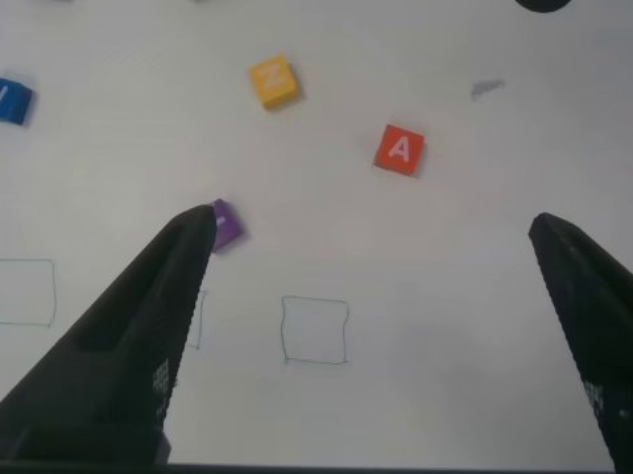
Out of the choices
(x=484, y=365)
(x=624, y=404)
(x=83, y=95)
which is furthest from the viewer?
(x=83, y=95)

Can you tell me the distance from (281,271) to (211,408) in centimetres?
11.6

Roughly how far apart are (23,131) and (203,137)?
0.462 feet

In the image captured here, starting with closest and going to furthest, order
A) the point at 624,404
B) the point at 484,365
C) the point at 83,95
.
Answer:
the point at 624,404, the point at 484,365, the point at 83,95

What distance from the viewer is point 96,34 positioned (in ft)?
1.14

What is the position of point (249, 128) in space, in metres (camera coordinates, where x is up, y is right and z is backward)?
(0.085, -0.052, -0.339)

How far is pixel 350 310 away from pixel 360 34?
0.717ft

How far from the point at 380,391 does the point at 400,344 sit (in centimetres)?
3.9

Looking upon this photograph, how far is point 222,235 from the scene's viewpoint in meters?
0.32

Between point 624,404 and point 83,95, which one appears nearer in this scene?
point 624,404

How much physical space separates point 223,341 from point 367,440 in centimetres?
13.2

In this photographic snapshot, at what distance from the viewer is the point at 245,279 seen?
33.1 cm

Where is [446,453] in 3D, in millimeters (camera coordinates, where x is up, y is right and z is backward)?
(-165, 99, -316)

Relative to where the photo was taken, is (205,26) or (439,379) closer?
(439,379)

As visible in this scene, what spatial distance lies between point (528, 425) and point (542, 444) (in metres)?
0.02

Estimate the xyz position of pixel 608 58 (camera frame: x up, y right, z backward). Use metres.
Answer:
(0.145, 0.237, -0.334)

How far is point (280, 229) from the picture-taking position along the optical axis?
333 millimetres

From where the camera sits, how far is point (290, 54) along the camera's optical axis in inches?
13.47

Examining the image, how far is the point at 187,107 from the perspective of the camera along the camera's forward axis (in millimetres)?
341

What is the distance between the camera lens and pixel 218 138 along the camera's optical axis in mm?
339

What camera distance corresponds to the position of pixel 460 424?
31.8cm

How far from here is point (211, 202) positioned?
32.4cm

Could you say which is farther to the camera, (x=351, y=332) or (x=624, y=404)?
(x=351, y=332)
